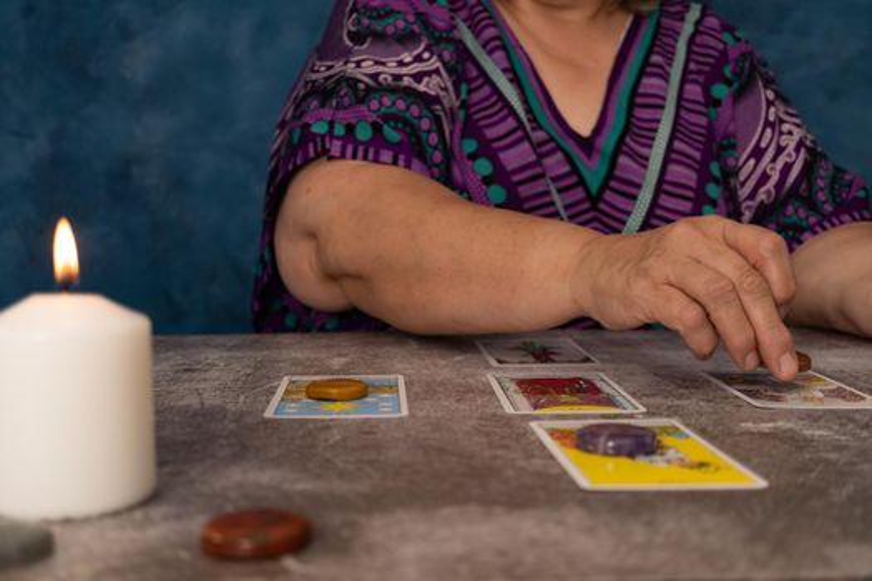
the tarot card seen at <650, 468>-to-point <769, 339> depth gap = 175 mm.
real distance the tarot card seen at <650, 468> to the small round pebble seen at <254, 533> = 214 mm.
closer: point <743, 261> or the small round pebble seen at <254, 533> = The small round pebble seen at <254, 533>.
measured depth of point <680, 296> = 973 mm.
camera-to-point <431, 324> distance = 1151 mm.
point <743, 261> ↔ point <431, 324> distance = 265 mm.
